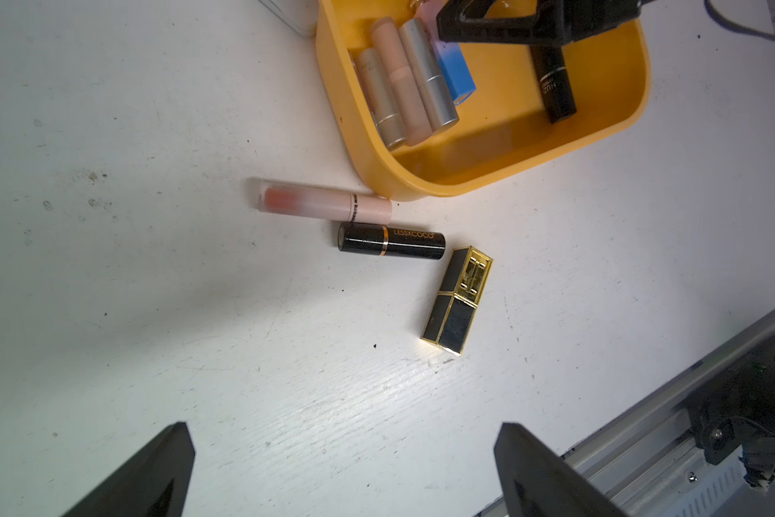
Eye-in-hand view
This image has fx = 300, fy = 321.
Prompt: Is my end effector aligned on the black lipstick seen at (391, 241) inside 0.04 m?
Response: Yes

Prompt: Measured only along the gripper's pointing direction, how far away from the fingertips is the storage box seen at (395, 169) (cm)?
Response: It's 10.9 cm.

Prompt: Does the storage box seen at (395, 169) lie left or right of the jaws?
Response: Going by the photo, right.

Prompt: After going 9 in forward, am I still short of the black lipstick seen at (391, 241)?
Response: No

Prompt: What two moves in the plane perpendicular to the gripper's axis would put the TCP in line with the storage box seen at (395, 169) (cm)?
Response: Move 2.3 cm to the right and 5.7 cm up.

